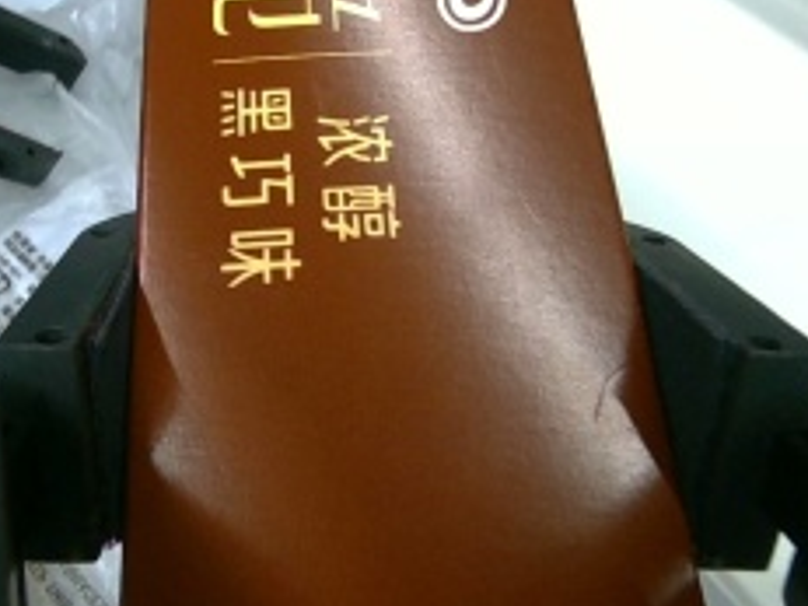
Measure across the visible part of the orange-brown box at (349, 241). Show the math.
True span ≈ 5.4 cm
Edges: (141, 241), (624, 241)
Span in pixels = 624 - 141 = 483 px
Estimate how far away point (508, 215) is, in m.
0.085
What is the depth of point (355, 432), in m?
0.078
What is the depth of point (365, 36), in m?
0.093
